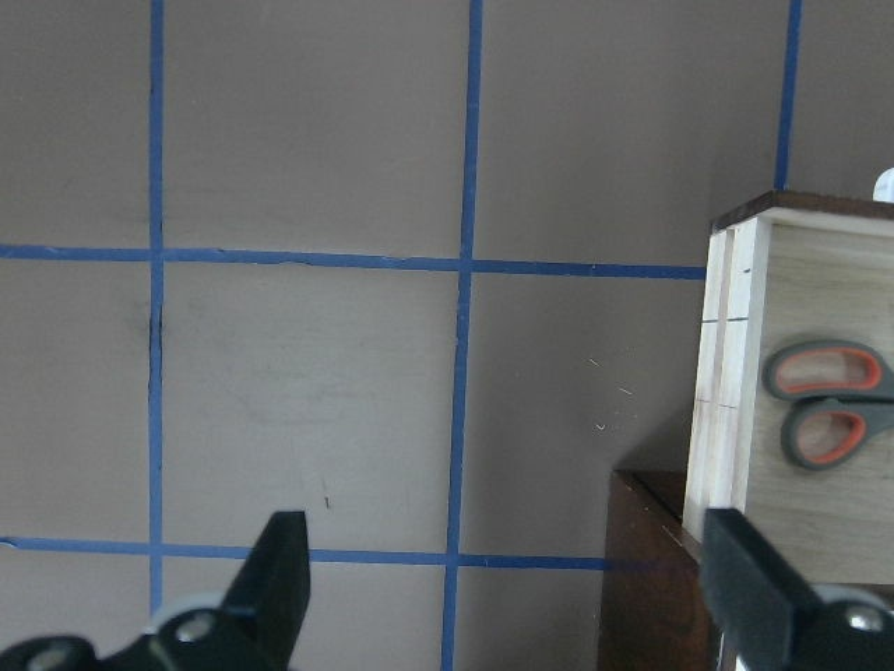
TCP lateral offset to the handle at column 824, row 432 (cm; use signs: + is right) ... 22
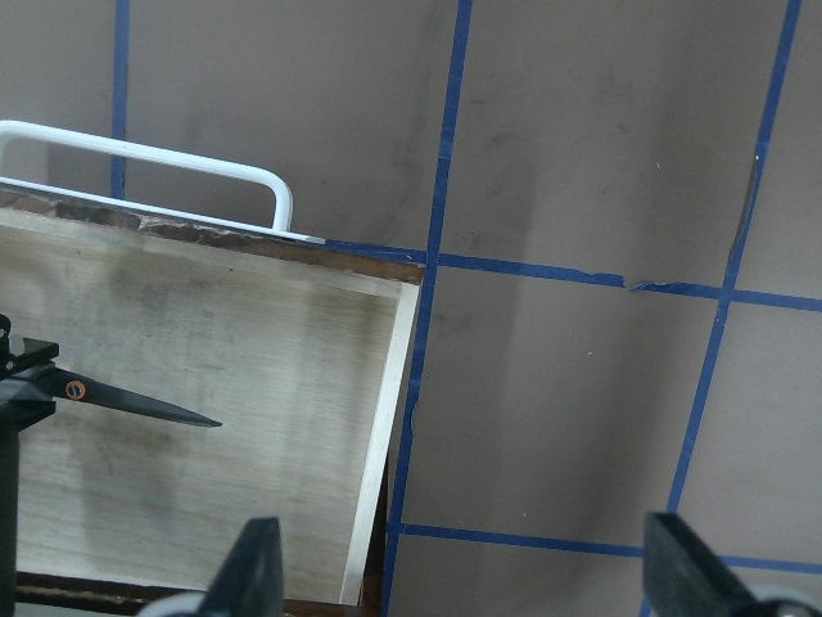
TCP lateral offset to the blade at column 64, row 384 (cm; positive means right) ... -20
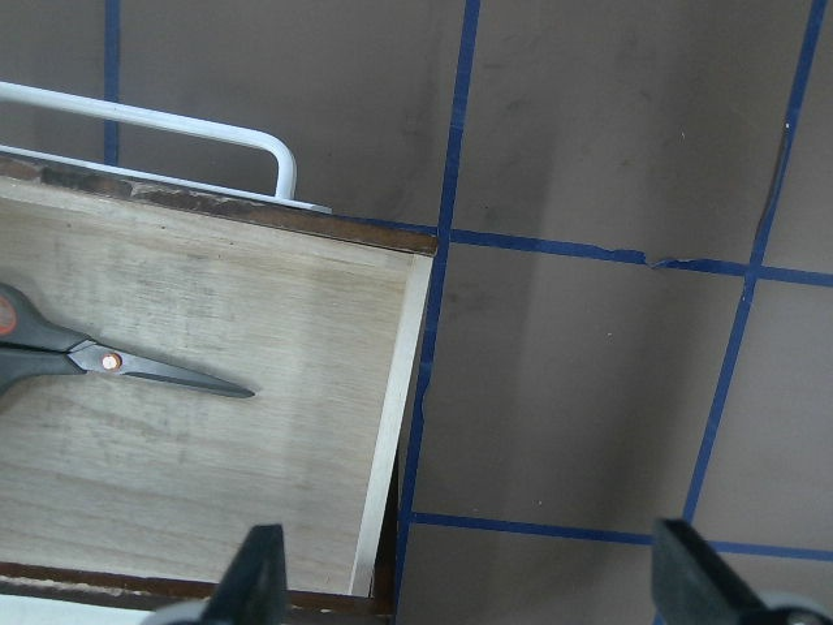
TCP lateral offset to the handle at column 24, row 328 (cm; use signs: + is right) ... -23
